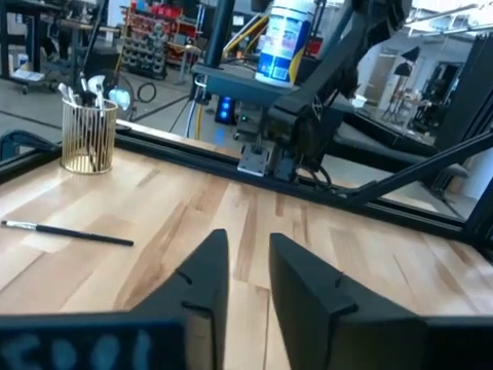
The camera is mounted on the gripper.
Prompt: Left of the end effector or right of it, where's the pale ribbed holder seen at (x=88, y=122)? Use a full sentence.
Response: To bring the tool in line with the pale ribbed holder, nudge it left.

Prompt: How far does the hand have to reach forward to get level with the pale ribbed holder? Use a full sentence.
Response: Along the tool axis, the pale ribbed holder sits beyond the tool tip by 39.3 cm.

